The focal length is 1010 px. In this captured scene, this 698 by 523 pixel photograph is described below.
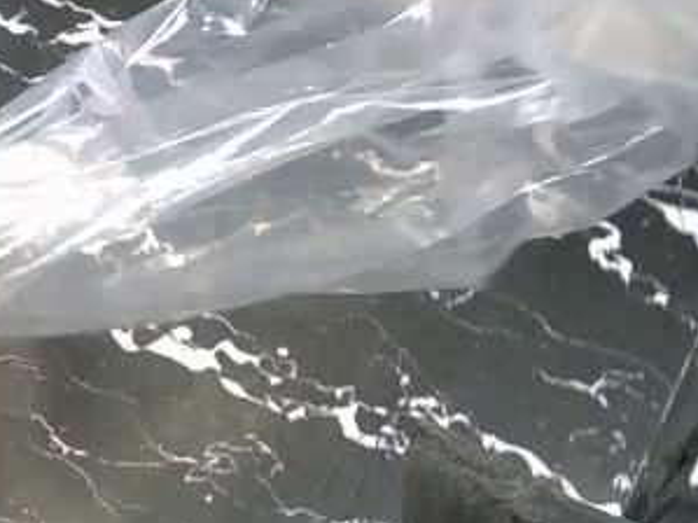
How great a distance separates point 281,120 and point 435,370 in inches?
8.68

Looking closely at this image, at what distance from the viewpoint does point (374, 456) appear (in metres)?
0.411

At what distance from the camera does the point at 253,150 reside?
0.768 ft

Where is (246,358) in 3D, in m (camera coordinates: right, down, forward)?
(-0.043, 0.041, 0.424)

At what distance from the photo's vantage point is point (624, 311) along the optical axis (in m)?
0.467

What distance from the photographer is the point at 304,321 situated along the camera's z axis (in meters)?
0.438

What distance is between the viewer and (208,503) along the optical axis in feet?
1.274

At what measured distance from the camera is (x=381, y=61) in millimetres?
242

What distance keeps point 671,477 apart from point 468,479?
1.081ft

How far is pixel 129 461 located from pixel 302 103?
8.13 inches

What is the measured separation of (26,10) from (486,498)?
0.457 m

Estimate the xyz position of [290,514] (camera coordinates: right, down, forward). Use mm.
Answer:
(-23, 98, 392)

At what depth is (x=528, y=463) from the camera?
1.383 feet

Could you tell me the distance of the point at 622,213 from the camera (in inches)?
19.41

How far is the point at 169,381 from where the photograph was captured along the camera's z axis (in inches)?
16.25

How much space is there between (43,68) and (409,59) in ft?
0.982

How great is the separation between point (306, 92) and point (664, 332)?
0.274m

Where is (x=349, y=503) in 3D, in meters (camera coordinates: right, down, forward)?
(-0.001, 0.094, 0.399)
